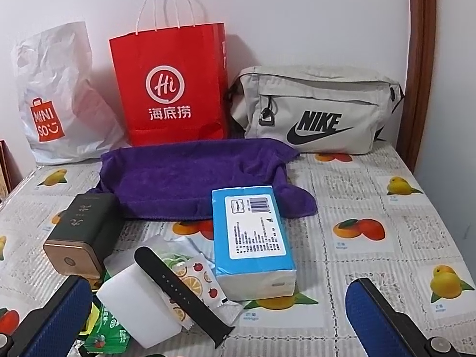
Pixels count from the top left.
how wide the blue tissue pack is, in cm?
8.8
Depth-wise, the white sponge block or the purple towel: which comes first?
white sponge block
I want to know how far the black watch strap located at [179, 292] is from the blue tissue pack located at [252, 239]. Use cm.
10.9
